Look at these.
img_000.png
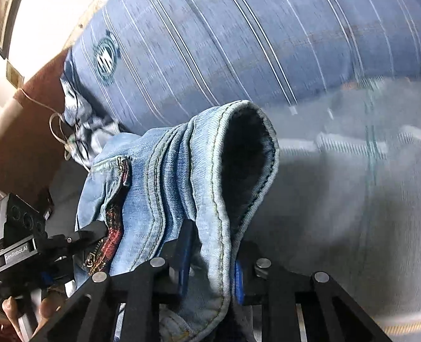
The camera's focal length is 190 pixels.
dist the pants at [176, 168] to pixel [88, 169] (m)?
0.51 m
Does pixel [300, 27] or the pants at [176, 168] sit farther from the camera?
Pixel [300, 27]
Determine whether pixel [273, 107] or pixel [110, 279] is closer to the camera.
Pixel [110, 279]
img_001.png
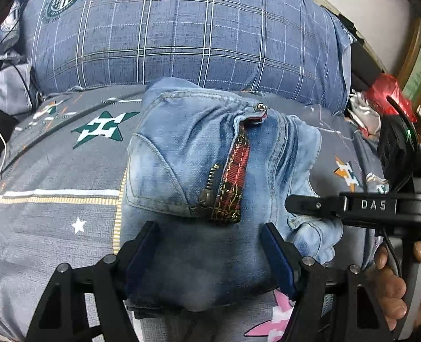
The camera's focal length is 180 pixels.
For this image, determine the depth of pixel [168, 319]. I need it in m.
0.11 m
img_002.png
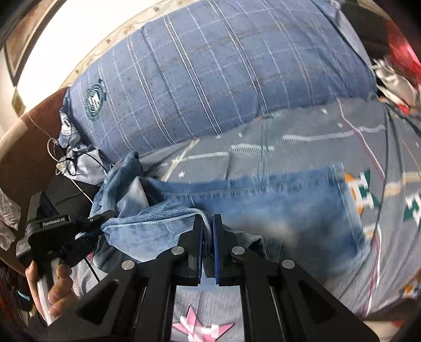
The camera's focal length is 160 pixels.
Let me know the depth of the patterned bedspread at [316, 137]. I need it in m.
0.28 m
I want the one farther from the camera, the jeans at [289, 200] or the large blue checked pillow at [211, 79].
The large blue checked pillow
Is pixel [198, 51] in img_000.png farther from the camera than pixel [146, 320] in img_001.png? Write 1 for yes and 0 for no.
1
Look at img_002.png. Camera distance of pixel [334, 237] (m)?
0.16 m
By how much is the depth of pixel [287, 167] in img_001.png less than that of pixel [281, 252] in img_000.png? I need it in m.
0.03 m
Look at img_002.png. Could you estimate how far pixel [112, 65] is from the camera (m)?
0.42 m
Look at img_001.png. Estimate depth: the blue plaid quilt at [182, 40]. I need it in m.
0.34 m
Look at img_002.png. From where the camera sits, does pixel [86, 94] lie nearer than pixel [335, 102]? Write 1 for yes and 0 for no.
0
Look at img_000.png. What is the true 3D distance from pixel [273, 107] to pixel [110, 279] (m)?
0.38 m
